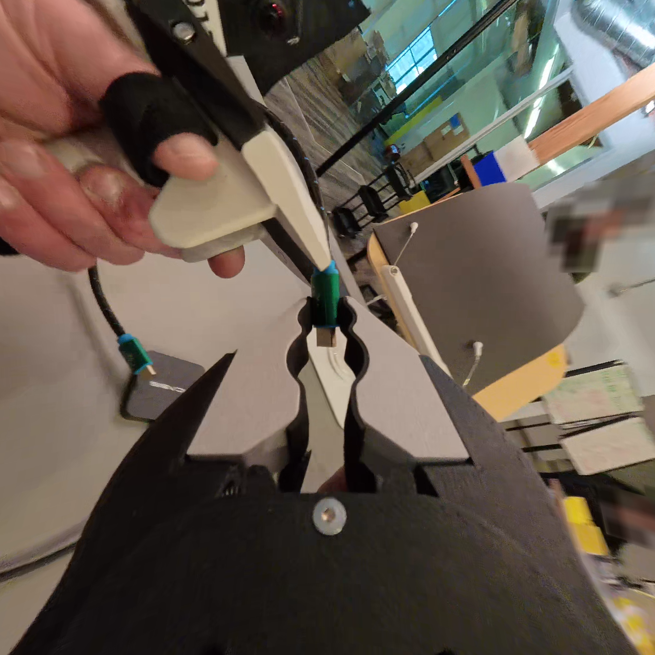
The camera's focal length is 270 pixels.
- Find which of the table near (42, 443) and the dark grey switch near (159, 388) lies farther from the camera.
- In this photo, of the table near (42, 443) and the dark grey switch near (159, 388), the more distant one is the dark grey switch.
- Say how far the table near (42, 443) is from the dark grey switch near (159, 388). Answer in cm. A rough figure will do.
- The dark grey switch near (159, 388) lies at a distance from the table near (42, 443) of about 8cm.
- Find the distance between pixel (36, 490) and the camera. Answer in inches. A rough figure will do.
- The range from the camera to pixel (36, 490) is 7in.
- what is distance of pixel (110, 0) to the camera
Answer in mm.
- The distance from the camera to pixel (110, 0) is 100mm.
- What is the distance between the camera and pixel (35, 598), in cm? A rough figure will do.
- The distance from the camera to pixel (35, 598) is 16cm.
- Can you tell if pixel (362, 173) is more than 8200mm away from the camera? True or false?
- false
